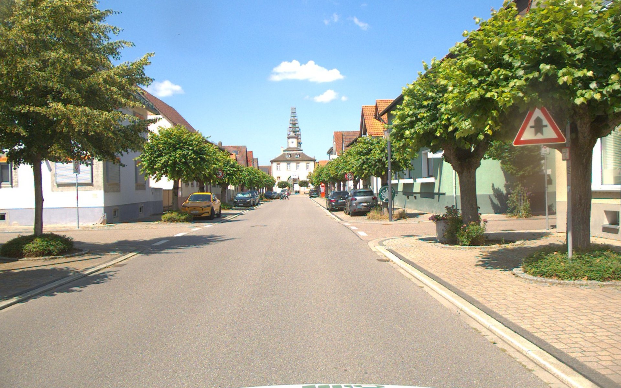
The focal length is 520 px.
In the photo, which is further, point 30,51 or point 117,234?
point 117,234

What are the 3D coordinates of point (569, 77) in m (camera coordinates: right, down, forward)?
(3.38, -1.44, 6.97)

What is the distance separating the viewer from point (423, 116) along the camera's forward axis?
12748 mm

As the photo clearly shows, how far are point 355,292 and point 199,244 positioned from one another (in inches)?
353

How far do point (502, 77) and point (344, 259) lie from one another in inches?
218

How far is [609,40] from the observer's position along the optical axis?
284 inches

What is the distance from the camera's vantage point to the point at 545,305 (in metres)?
6.83

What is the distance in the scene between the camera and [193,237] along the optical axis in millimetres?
18336

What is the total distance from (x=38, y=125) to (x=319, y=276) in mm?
8833

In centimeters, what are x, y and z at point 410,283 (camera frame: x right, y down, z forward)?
(164, 151, 901)

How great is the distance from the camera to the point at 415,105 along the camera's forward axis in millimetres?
13291

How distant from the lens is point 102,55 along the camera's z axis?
1352 cm

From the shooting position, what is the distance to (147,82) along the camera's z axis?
564 inches

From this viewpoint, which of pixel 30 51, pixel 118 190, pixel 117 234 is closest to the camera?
pixel 30 51

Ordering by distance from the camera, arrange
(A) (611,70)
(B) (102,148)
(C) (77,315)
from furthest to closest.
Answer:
(B) (102,148) → (A) (611,70) → (C) (77,315)

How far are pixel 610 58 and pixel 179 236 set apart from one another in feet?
49.1

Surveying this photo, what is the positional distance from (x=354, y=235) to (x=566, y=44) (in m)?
11.5

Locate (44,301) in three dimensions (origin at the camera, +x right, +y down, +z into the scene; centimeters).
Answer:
(-410, 160, 790)

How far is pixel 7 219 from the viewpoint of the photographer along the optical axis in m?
28.6

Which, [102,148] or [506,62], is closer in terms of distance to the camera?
[506,62]

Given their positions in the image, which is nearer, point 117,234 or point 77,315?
point 77,315

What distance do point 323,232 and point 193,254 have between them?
6.60 m

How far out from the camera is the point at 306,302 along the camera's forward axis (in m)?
7.30
